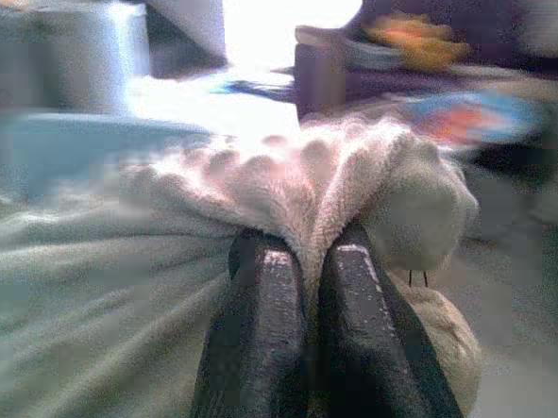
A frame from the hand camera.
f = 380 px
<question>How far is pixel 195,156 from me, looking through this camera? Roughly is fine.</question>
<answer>about 12 cm</answer>
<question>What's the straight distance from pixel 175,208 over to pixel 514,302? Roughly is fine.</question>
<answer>about 110 cm</answer>
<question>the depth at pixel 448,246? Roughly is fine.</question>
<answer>about 12 cm</answer>
